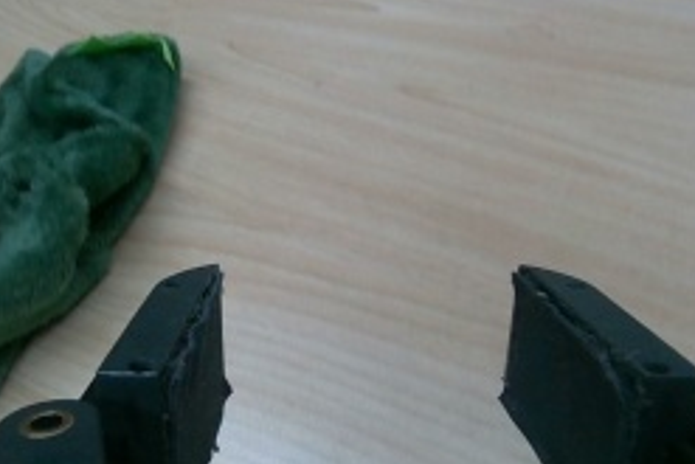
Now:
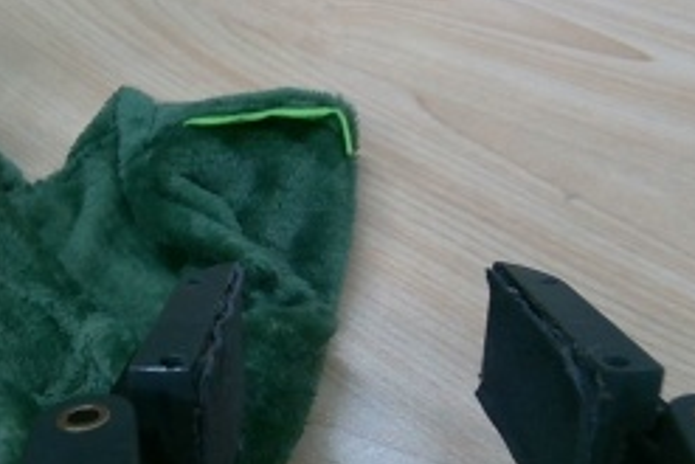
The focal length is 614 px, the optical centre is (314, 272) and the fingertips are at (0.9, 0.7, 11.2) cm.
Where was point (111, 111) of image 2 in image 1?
[22, 65]
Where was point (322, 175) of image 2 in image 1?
[151, 75]
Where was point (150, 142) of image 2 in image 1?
[44, 69]
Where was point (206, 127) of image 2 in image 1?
[78, 52]
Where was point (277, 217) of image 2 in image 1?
[122, 100]
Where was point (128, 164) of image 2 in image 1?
[30, 83]
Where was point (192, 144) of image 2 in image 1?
[68, 61]
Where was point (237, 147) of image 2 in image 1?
[97, 61]
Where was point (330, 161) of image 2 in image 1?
[156, 67]
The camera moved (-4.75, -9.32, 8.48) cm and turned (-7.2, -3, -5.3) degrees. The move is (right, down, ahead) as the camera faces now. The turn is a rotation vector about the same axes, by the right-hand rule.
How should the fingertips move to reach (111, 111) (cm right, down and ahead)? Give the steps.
Match in image 1: (22, 65)
Lens distortion: small
Without the rotation = (22, 65) rotated by (7.2, 3, 5.3) degrees = (70, -45)
Disparity in y = -45 - 111 = -156 px
Pixels from centre = -45 - 272 = -317 px
Depth = (focal length * move down - pixels from centre * move ahead) / disparity = (614 * (-9.32) - (-317) * 8.48) / (-156) = (-5722.48 - (-2688.16)) / (-156) = -3034.32 / (-156) = 19.5 cm
Right of the camera = (x - centre x) * depth / focal length = (111 - 314) * 19.5 / 614 = -6.4 cm
Down from the camera = (y - centre y) * depth / focal length = (111 - 272) * 19.5 / 614 = -5.1 cm
From the fingertips = (right, down, depth) - fingertips = (-6.4, -5.1, 19.5) - (0.9, 0.7, 11.2) = (-7.3, -5.8, 8.3) cm
Between the fingers? no
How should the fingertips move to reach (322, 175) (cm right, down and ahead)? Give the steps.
Match in image 1: (151, 75)
Lens distortion: small
Without the rotation = (151, 75) rotated by (7.2, 3, 5.3) degrees = (201, -25)
Disparity in y = -25 - 175 = -200 px
Pixels from centre = -25 - 272 = -297 px
Depth = (focal length * move down - pixels from centre * move ahead) / disparity = (614 * (-9.32) - (-297) * 8.48) / (-200) = (-5722.48 - (-2518.56)) / (-200) = -3203.92 / (-200) = 16.0 cm
Right of the camera = (x - centre x) * depth / focal length = (322 - 314) * 16.0 / 614 = 0.2 cm
Down from the camera = (y - centre y) * depth / focal length = (175 - 272) * 16.0 / 614 = -2.5 cm
From the fingertips = (right, down, depth) - fingertips = (0.2, -2.5, 16.0) - (0.9, 0.7, 11.2) = (-0.7, -3.2, 4.8) cm
Between the fingers? no
